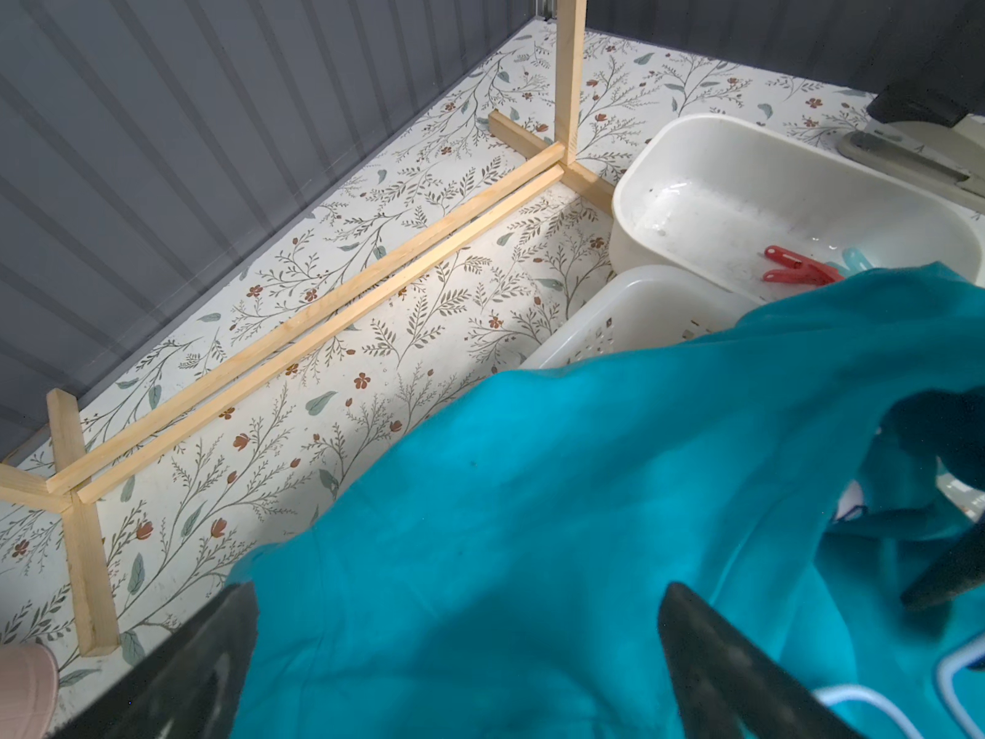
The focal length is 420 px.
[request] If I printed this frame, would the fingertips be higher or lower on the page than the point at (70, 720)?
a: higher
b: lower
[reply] a: higher
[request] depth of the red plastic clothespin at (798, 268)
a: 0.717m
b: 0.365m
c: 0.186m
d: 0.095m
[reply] b: 0.365m
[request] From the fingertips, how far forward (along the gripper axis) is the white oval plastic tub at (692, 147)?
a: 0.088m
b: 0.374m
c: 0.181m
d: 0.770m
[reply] b: 0.374m
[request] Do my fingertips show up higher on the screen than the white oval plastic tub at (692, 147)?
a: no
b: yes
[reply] a: no
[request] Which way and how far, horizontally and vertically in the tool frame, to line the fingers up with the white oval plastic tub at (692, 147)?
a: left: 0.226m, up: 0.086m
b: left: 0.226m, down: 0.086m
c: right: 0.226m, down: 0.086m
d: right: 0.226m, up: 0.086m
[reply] d: right: 0.226m, up: 0.086m
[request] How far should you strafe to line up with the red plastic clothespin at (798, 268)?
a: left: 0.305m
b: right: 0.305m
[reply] b: right: 0.305m
